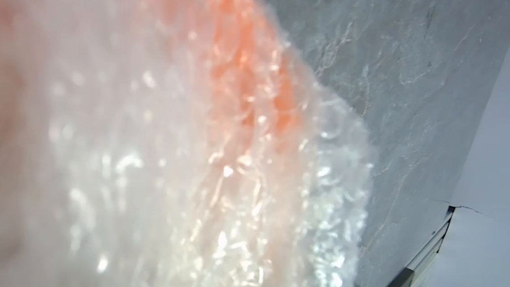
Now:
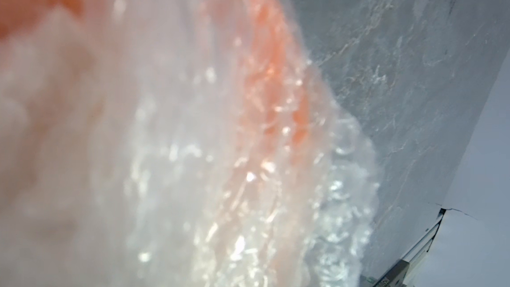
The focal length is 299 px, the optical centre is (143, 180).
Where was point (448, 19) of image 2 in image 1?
[427, 32]
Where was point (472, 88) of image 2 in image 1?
[471, 86]
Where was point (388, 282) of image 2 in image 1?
out of view
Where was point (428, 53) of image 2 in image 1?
[406, 72]
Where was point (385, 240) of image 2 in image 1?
[381, 257]
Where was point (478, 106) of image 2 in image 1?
[481, 101]
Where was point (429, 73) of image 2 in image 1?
[411, 90]
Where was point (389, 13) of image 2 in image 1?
[346, 48]
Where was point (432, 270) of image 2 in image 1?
[444, 270]
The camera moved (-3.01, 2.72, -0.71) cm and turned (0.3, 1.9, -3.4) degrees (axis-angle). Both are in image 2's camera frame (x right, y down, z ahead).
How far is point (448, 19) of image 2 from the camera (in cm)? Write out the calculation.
Match in image 1: (427, 32)
Lens distortion: small, but non-square pixels can throw off triangulation
Estimated depth ≈ 20.8 cm
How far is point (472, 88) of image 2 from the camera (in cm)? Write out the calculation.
Match in image 1: (471, 86)
Lens distortion: small, but non-square pixels can throw off triangulation
Estimated depth ≈ 34.7 cm
